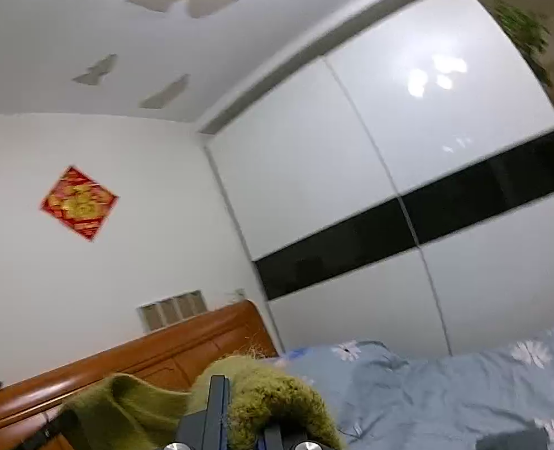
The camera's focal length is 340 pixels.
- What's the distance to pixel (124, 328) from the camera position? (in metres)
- It's 1.42 metres away.
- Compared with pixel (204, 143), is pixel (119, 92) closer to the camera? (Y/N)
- Y
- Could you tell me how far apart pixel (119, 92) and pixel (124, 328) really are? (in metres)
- I'd say 1.35 metres.
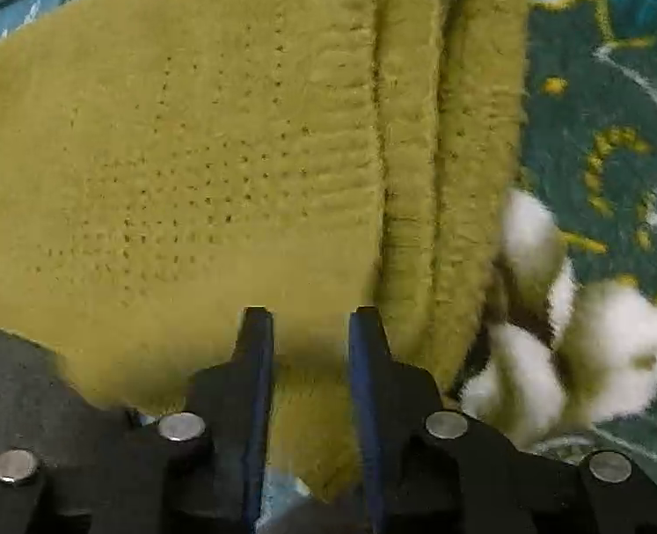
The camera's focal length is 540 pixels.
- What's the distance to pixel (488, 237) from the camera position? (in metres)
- It's 0.18 metres away.
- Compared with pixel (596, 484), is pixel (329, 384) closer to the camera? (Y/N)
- N
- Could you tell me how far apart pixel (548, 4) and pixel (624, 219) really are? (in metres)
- I'd say 0.09 metres.
